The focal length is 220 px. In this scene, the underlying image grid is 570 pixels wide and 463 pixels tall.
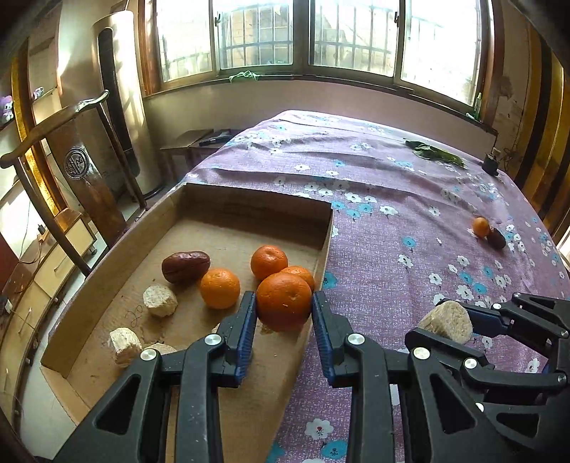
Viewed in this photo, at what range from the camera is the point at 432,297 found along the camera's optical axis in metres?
0.189

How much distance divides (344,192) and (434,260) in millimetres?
168

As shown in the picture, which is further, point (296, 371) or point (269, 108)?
point (269, 108)

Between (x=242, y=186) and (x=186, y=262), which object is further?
(x=242, y=186)

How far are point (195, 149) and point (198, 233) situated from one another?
122.1 centimetres

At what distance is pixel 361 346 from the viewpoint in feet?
0.239

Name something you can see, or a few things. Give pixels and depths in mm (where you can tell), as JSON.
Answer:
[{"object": "wooden chair", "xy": [82, 167]}, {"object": "dark red date", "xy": [185, 265], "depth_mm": 185}, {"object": "orange tangerine", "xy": [284, 301], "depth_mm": 110}, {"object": "cardboard box", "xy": [200, 203], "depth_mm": 283}]

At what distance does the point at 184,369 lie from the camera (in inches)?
2.38

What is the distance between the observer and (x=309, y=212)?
0.250 metres

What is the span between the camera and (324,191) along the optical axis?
1.072ft

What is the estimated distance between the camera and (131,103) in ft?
3.633

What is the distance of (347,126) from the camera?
0.575 meters

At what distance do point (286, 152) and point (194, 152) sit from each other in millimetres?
1082

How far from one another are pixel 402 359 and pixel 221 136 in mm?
1446

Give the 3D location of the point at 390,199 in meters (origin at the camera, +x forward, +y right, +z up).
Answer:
(0.313, 0.168, 0.065)

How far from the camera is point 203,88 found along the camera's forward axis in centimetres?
122.7

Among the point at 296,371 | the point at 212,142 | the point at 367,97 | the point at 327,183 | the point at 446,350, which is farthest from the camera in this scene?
the point at 212,142

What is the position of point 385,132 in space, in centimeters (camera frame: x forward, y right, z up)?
(57.5, 31.5, 33.8)
